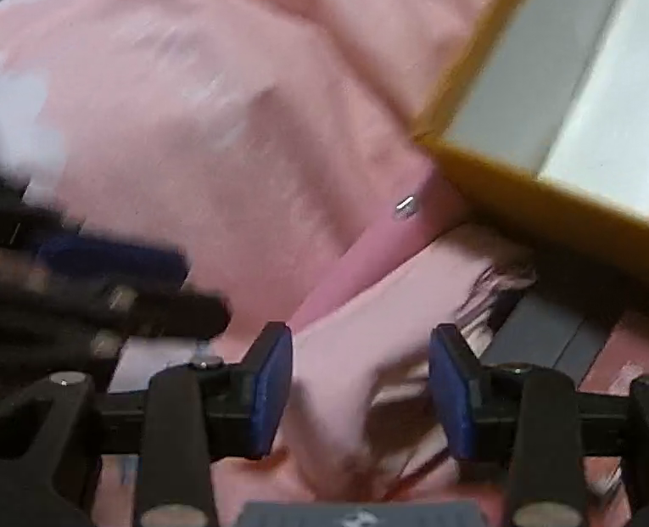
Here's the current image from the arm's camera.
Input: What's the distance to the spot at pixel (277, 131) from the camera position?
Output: Estimated at 0.238 metres.
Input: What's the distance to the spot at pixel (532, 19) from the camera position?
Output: Estimated at 0.219 metres.
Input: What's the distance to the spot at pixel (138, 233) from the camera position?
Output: Estimated at 0.236 metres.
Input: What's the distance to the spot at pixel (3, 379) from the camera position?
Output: Estimated at 0.124 metres.
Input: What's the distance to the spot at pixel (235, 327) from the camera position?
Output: Estimated at 0.243 metres.
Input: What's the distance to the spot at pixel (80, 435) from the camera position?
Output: Estimated at 0.081 metres.
